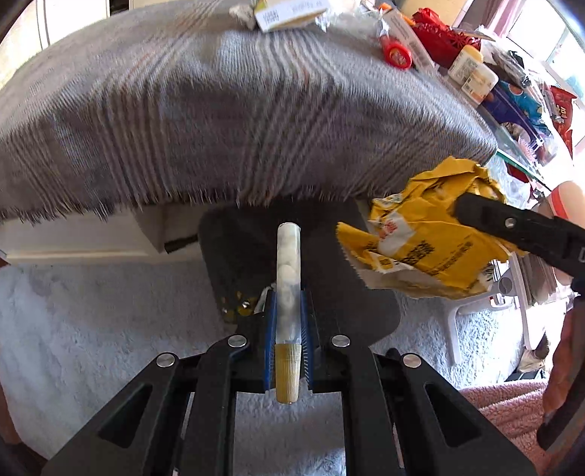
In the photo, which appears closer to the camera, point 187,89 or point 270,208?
point 187,89

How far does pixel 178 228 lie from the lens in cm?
39.8

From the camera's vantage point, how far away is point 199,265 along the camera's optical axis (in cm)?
42.6

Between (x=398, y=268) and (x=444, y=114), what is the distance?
0.163m

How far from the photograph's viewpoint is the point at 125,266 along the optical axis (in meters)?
0.386

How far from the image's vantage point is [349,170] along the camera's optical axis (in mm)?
222

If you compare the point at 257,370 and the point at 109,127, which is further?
the point at 109,127

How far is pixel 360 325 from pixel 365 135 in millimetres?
187

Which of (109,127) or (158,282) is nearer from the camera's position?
(109,127)

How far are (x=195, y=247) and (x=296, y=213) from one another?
0.789 ft

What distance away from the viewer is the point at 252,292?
0.701 ft

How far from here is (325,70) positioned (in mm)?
135

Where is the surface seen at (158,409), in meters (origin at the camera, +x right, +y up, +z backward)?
(-0.034, -0.044, -0.039)

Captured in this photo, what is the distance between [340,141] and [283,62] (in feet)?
0.269

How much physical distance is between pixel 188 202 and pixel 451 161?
0.241 metres

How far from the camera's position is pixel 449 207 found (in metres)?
0.112

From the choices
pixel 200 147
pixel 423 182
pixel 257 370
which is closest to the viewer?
pixel 257 370

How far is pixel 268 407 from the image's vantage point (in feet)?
1.148

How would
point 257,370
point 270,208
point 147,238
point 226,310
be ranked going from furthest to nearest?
point 147,238 > point 270,208 > point 226,310 > point 257,370

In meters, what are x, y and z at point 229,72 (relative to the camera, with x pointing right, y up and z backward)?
(-0.039, 0.103, -0.114)

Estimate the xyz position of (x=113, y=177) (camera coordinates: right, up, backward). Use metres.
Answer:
(-0.159, 0.054, -0.156)

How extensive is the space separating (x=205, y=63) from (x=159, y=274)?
0.400 meters

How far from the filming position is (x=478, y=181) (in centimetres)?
11.2
